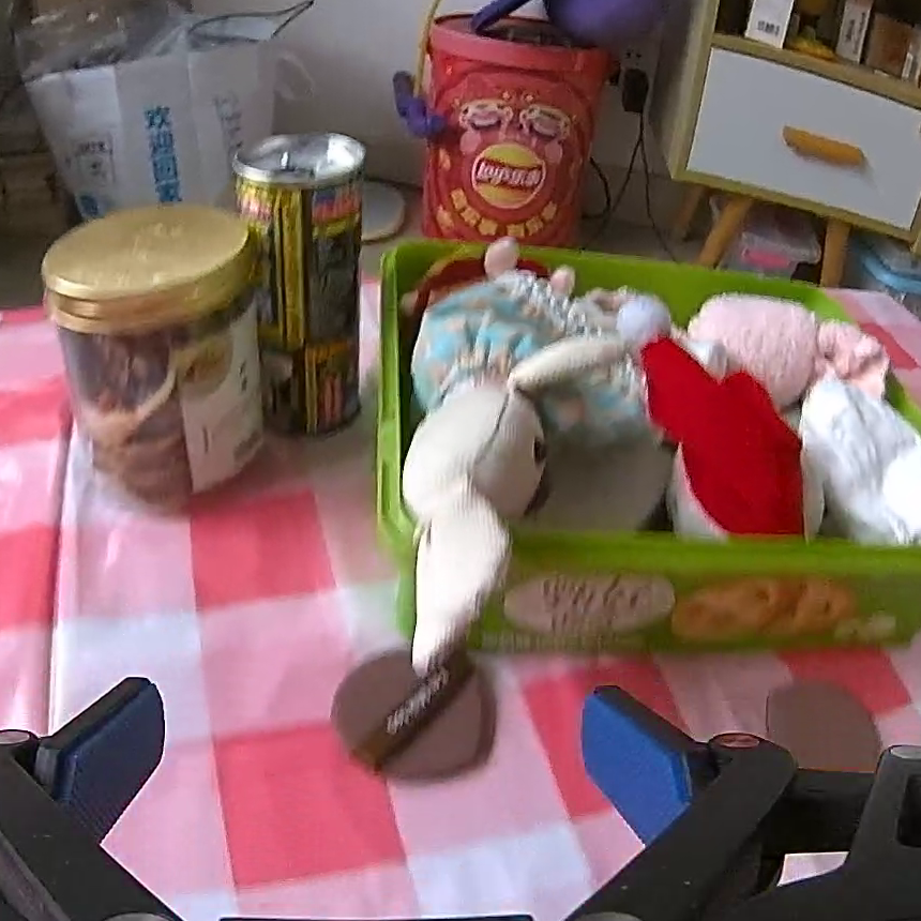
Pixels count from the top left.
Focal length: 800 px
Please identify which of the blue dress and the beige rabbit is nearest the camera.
the beige rabbit
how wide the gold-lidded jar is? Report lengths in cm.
7.7 cm
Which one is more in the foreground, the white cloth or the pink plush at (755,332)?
the white cloth
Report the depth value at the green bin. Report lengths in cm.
26.8 cm
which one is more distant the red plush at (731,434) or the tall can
the tall can
